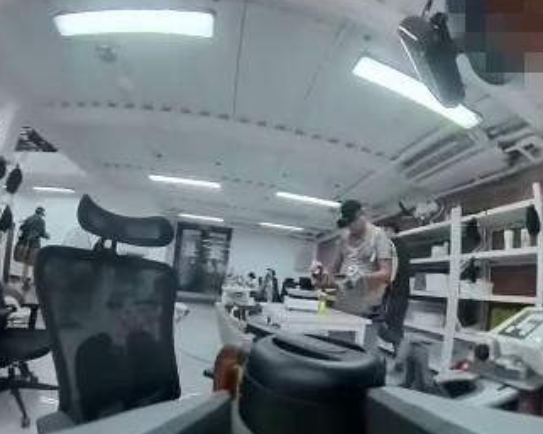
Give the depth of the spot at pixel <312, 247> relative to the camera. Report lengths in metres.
Estimated at 5.835m.
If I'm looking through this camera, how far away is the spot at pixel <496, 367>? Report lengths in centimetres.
Roughly 15.7cm.
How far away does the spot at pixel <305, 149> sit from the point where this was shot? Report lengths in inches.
136.1in, roughly.
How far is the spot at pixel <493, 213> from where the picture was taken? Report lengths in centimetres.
The depth is 199.5cm.
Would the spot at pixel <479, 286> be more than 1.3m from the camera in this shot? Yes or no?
Yes
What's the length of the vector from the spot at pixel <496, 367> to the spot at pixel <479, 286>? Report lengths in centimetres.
Approximately 269.4cm.
